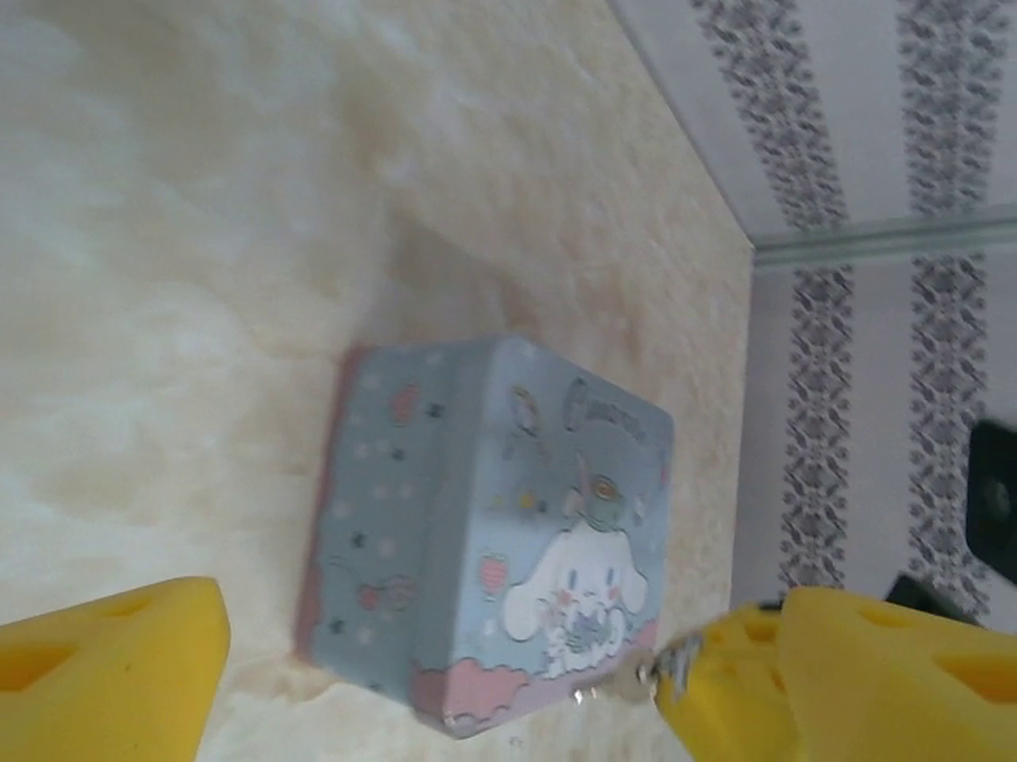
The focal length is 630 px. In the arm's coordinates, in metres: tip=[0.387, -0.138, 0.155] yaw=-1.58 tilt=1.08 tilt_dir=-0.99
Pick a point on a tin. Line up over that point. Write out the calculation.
Tin: at (494, 524)
Where the gripper would land: (75, 523)
Offset right in the picture ≈ 0.090 m
Offset up in the picture ≈ -0.004 m
Picture right, in the arm's axes = (cos(yaw), sin(yaw)) = (cos(-1.58), sin(-1.58)) = (-0.009, -1.000)
Picture up, in the arm's axes = (-sin(yaw), cos(yaw)) = (1.000, -0.009)
Move = offset right × picture right + offset up × picture up = 0.090 × (-0.009, -1.000) + (-0.004) × (1.000, -0.009) = (-0.005, -0.090) m
New position = tip + move = (0.387, -0.138) + (-0.005, -0.090) = (0.382, -0.228) m
Length of the move = √((-0.005)² + (-0.090)²) = 0.090 m
Lined up already (within 0.02 m)? 0.090 ≥ 0.02, so no
